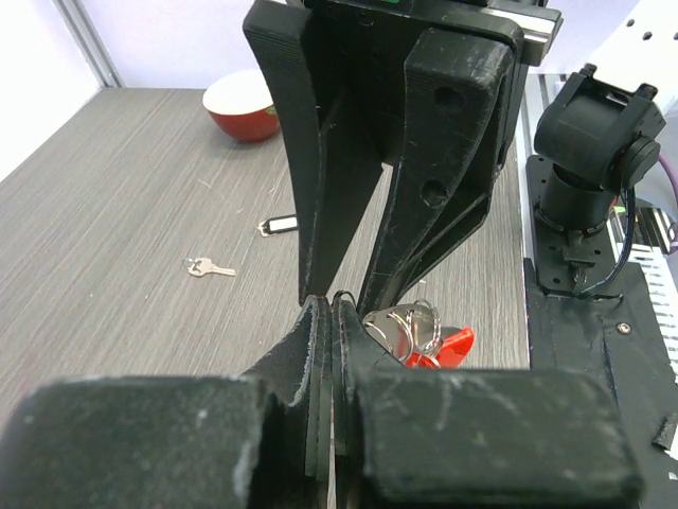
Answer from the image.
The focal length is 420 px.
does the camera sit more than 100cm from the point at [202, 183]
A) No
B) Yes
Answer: A
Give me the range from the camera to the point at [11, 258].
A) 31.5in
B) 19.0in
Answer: B
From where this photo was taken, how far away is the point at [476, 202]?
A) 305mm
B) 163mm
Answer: B
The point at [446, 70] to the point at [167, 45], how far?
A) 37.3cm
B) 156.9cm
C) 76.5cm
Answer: C
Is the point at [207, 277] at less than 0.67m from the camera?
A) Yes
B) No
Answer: A
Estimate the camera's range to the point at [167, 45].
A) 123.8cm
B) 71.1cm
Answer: B
